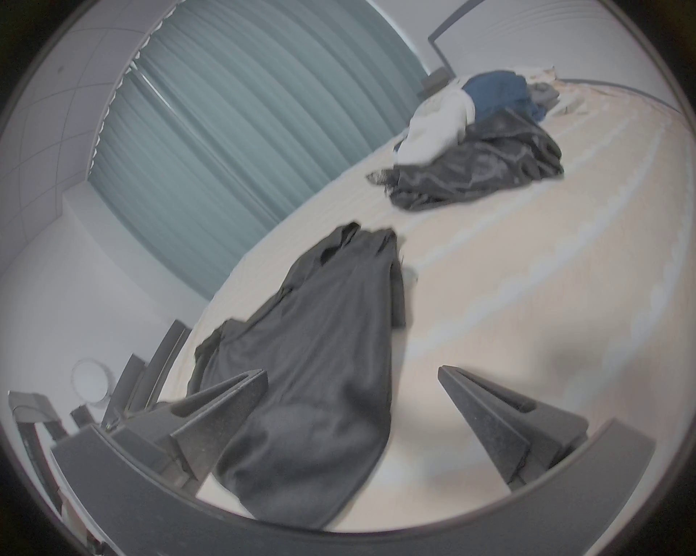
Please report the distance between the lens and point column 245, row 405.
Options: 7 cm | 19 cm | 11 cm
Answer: 7 cm
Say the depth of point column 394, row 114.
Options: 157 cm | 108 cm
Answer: 108 cm
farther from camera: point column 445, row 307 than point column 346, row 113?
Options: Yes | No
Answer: No
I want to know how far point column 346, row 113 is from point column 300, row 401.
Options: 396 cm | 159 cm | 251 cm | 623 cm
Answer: 159 cm
